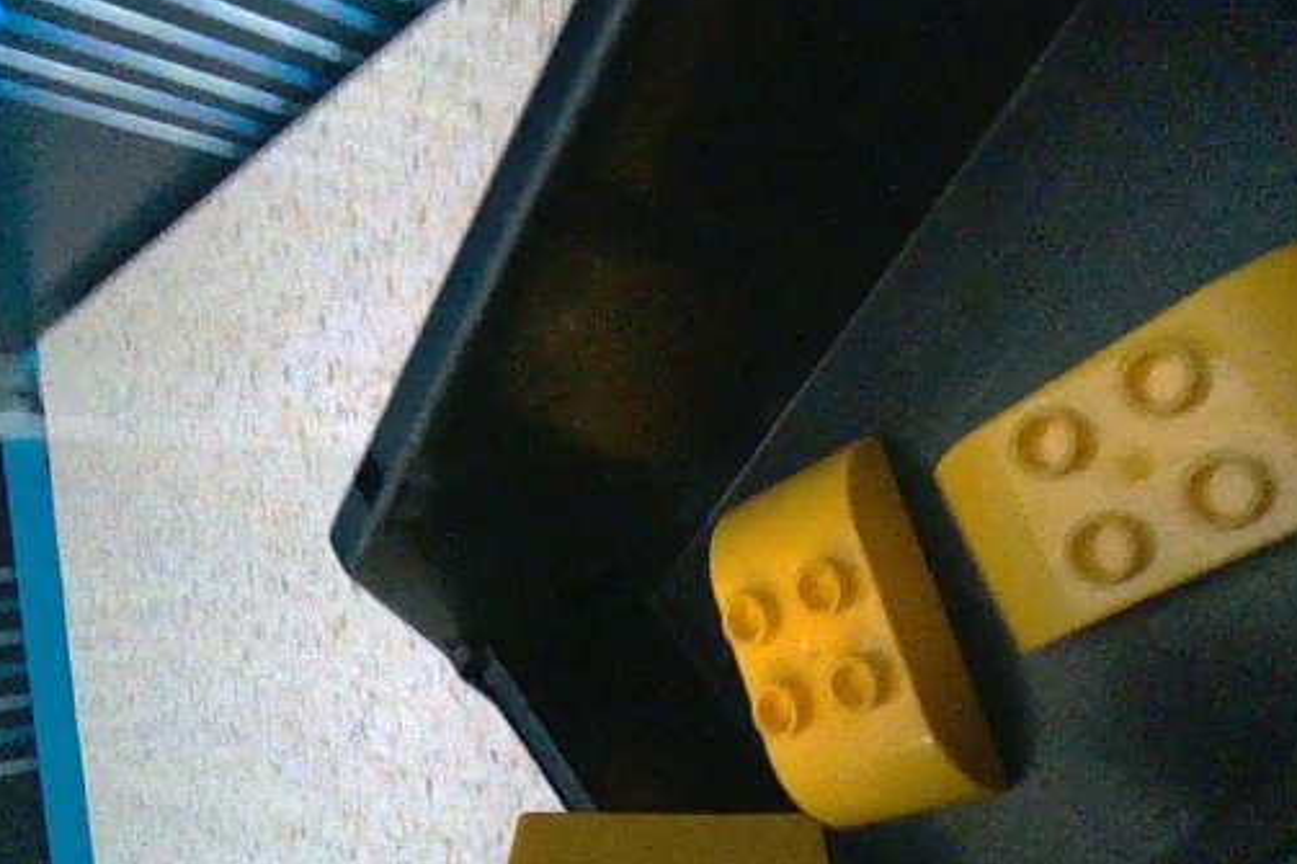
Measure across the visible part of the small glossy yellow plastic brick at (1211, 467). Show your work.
Real span ≈ 3.1 cm
Edge pixels: (1145, 326), (1250, 550)
Apparent span = √((1250 − 1145)² + (550 − 326)²) = 247 px
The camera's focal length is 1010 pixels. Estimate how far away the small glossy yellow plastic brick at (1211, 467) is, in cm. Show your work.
Depth = focal length × real span / apparent span = 1010 × 3.1 / 247 = 12.7 cm
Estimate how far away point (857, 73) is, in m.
0.140
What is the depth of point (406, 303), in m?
0.277
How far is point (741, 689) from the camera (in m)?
0.205
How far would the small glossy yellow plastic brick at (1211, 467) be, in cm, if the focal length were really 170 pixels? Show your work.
Depth = focal length × real span / apparent span = 170 × 3.1 / 247 = 2.1 cm
